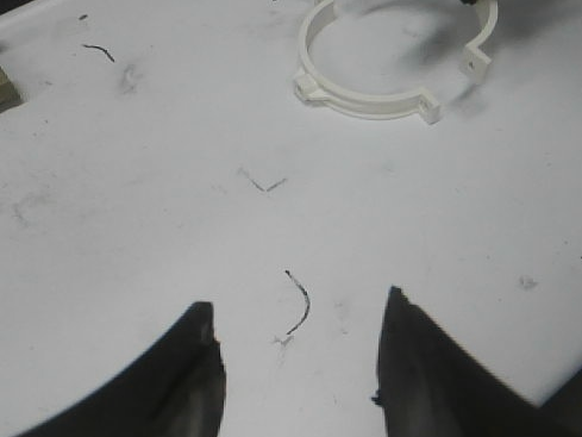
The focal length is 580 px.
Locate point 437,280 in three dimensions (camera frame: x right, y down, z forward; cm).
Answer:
(9.0, 3.8, 35.6)

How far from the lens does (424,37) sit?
46.1 centimetres

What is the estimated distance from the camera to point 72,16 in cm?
49.2

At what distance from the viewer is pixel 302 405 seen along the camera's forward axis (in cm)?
32.3

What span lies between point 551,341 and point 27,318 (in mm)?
307

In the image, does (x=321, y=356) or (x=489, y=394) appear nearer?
(x=489, y=394)

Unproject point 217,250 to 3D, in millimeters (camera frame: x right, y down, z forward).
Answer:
(-47, 21, 375)

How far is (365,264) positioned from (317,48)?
193 mm

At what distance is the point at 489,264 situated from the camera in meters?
0.359

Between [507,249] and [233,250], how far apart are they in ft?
0.565

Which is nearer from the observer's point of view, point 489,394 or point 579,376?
point 489,394

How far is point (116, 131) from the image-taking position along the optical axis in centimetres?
42.8

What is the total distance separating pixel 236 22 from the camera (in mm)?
481

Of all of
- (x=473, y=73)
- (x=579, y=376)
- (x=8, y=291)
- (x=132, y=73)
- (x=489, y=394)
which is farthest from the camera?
(x=132, y=73)

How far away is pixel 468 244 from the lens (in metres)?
0.366

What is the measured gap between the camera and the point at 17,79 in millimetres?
458

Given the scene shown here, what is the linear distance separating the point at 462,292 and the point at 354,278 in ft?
0.215

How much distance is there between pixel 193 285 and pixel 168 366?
27.3 centimetres

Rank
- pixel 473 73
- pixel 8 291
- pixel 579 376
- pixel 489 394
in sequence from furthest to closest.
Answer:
pixel 473 73 → pixel 8 291 → pixel 579 376 → pixel 489 394

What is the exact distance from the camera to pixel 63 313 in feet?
1.174

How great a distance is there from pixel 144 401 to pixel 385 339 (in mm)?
59

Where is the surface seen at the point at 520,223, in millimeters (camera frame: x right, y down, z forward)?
(147, 3, 372)

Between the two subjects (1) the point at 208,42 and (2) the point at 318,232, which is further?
(1) the point at 208,42
